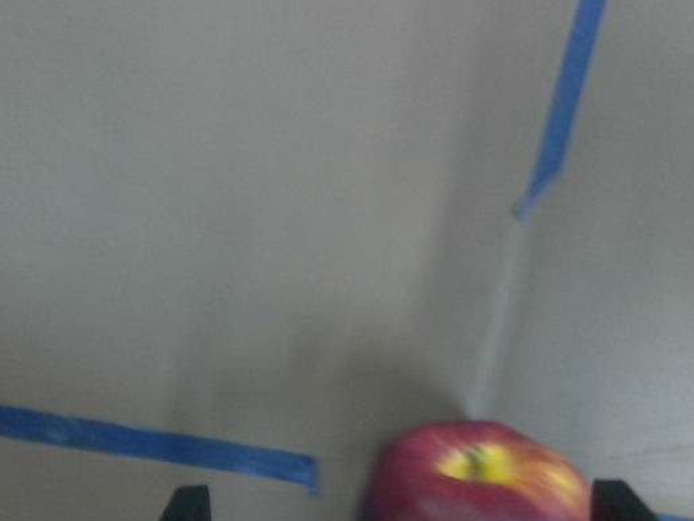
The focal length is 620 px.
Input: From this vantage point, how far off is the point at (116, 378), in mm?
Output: Around 194 mm.
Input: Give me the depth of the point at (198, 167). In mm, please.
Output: Maybe 192 mm.
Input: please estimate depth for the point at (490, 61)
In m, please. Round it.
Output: Roughly 0.21 m.
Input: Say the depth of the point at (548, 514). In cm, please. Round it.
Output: It's about 18 cm away.
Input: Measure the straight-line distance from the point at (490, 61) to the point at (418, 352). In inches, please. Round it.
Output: ~4 in
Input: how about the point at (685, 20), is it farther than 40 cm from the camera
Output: no
